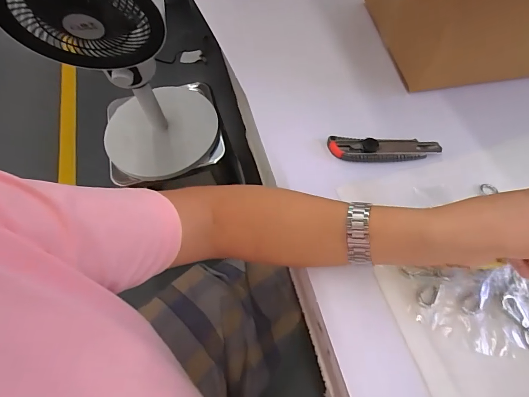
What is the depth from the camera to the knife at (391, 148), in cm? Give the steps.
Edge pixels: (327, 147), (441, 152)
True size across the line of sight ≈ 15.6 cm
Size in the image = √((441 − 327)² + (152 − 147)²) = 114 px
Focal length ≈ 340 px
Distance from the camera = focal length × true size / size in the image = 340 × 15.6 / 114 = 46.5 cm
